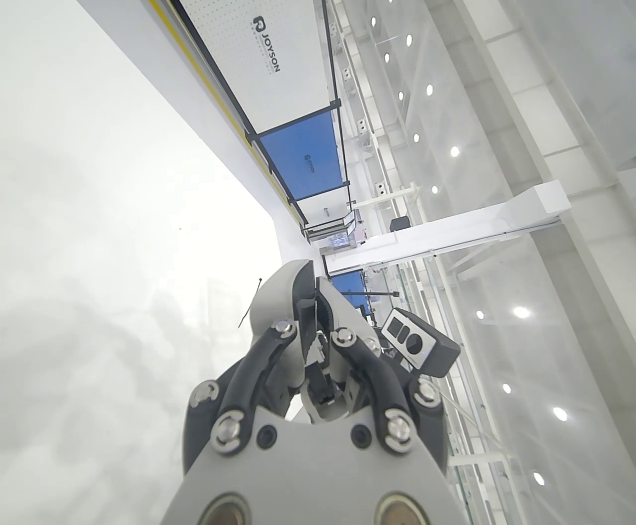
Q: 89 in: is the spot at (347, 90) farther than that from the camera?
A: Yes.
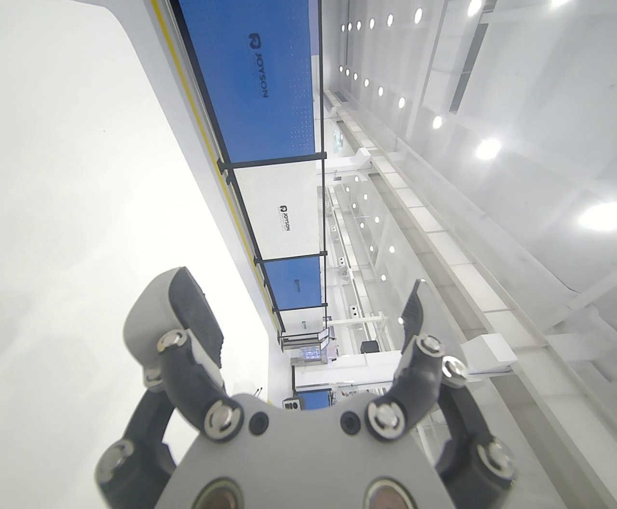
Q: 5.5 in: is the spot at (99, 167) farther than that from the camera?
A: Yes.
